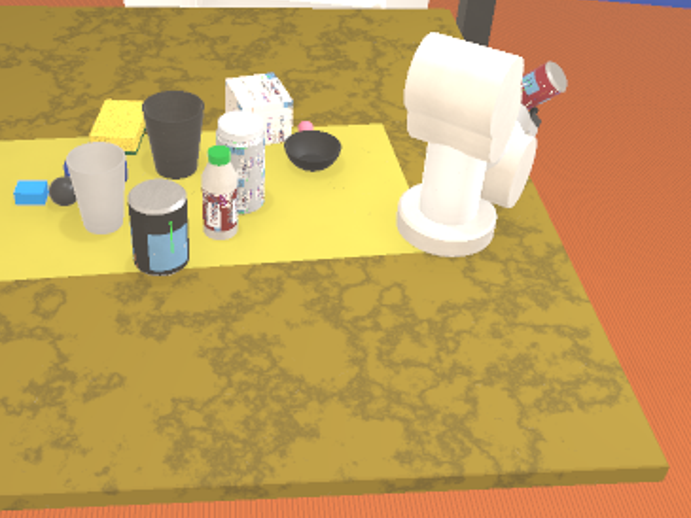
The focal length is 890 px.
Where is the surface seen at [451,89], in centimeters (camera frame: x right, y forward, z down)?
(12.8, 106.9, -20.4)

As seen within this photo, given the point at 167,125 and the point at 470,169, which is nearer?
the point at 470,169

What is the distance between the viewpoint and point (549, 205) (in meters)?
2.854

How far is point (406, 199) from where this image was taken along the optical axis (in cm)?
127.2

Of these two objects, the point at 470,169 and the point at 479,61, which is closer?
the point at 479,61

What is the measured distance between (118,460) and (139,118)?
0.630 m

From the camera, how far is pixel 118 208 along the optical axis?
1.204 m

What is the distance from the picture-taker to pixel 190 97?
1315 millimetres

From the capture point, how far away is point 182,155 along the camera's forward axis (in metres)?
1.299

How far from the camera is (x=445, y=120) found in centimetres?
110.7

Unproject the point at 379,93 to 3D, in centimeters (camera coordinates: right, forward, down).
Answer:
(6.0, 156.8, -29.4)

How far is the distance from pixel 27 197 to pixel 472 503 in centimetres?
120.6

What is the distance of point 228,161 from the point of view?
3.813 ft

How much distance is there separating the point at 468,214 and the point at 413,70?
0.785 ft

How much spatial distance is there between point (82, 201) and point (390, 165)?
481 mm

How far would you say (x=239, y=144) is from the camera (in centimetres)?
119.4

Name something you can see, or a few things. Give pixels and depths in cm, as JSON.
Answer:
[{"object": "bowl", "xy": [313, 150], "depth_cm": 140.1}, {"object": "jar", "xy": [245, 155], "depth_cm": 120.4}, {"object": "box", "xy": [264, 103], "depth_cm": 136.9}, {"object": "cup", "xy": [175, 137], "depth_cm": 126.9}]
